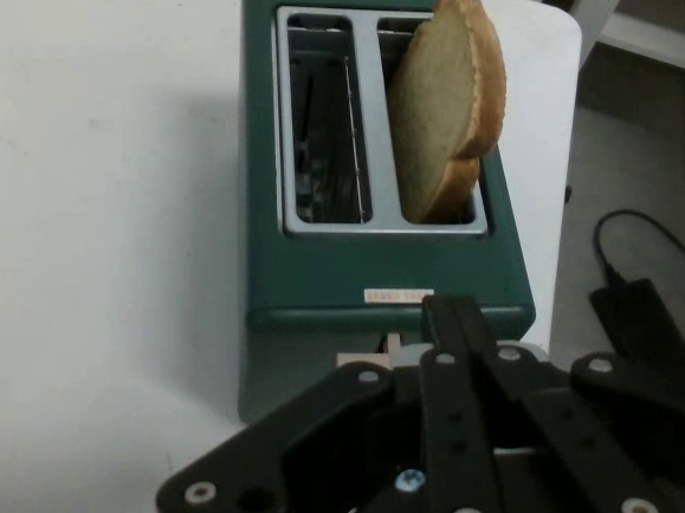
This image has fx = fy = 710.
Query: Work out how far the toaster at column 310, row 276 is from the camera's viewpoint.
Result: 30.4 cm
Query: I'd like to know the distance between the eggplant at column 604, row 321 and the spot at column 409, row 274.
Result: Eggplant not found
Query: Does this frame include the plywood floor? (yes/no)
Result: No
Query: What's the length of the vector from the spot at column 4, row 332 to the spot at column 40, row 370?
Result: 3.5 cm
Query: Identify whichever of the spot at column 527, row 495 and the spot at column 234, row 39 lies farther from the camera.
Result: The spot at column 234, row 39
